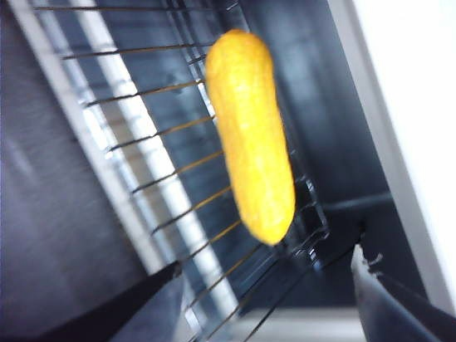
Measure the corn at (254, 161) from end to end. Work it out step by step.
Real size ≈ 13.1 cm
Edge pixels: (231, 30), (270, 245)
Size in pixels = √((270 − 231)² + (245 − 30)²) = 219 px
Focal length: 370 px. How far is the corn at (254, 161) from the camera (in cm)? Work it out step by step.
Depth = focal length × real size / size in pixels = 370 × 13.1 / 219 = 22.1 cm
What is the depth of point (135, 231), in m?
0.260
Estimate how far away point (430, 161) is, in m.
0.174
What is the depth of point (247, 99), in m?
0.220
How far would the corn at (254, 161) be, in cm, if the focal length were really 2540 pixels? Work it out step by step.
Depth = focal length × real size / size in pixels = 2540 × 13.1 / 219 = 151.9 cm
